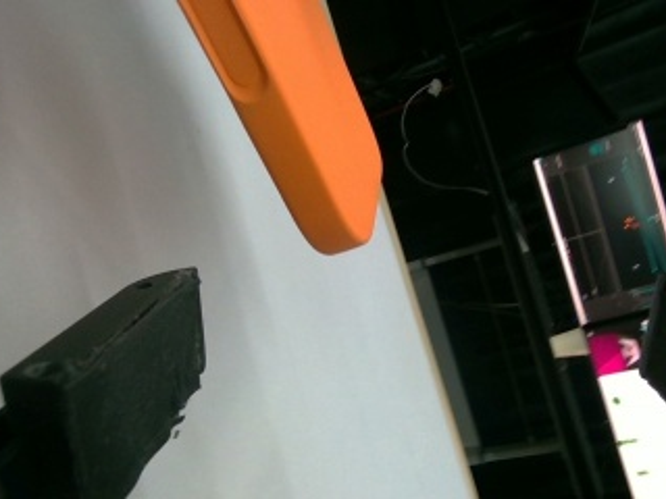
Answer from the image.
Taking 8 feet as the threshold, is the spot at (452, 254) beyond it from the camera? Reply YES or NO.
NO
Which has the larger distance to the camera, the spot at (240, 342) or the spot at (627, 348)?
The spot at (627, 348)
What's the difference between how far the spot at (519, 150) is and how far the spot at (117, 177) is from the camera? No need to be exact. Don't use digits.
Four feet
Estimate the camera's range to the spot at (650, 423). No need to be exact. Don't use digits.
Four feet
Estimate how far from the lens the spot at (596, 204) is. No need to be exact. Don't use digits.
Four feet
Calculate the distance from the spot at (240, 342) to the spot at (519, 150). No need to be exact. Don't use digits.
Five feet
